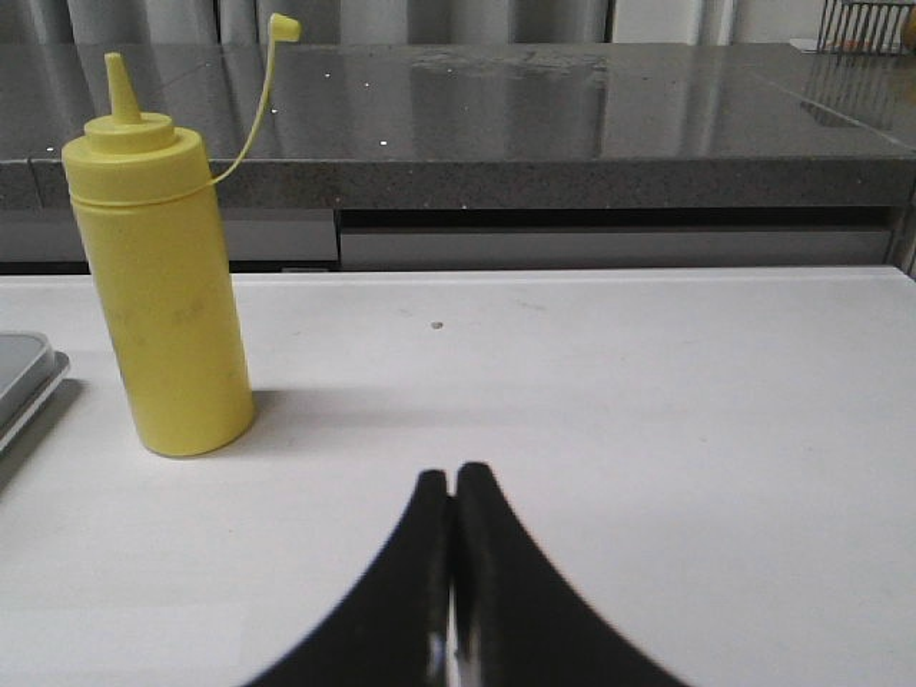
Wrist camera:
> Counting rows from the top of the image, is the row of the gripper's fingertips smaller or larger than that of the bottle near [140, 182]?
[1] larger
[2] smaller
[1]
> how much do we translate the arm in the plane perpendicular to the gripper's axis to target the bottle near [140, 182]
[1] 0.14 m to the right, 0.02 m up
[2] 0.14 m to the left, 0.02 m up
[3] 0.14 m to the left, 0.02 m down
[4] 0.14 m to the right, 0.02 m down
[2]
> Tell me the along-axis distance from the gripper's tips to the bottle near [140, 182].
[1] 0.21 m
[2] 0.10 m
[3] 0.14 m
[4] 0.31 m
[1]
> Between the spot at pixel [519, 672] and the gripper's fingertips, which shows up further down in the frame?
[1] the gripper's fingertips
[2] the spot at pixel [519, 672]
[2]
